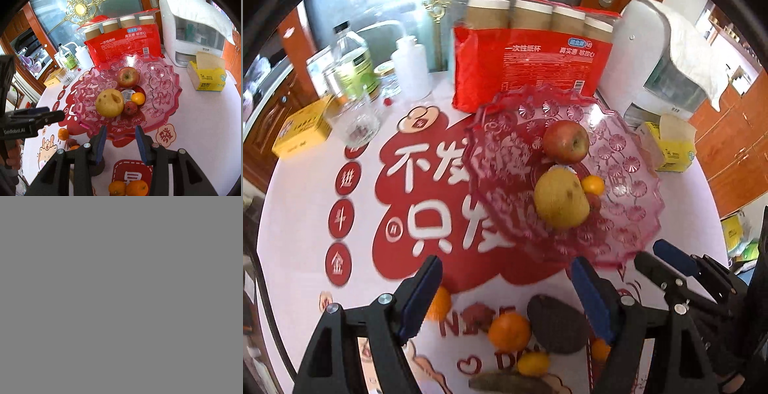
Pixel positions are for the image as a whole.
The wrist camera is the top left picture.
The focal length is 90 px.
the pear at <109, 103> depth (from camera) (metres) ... 0.192
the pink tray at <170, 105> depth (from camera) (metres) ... 0.155
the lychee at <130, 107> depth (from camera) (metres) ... 0.213
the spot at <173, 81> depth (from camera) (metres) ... 0.185
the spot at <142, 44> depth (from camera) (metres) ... 0.273
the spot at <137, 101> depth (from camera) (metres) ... 0.221
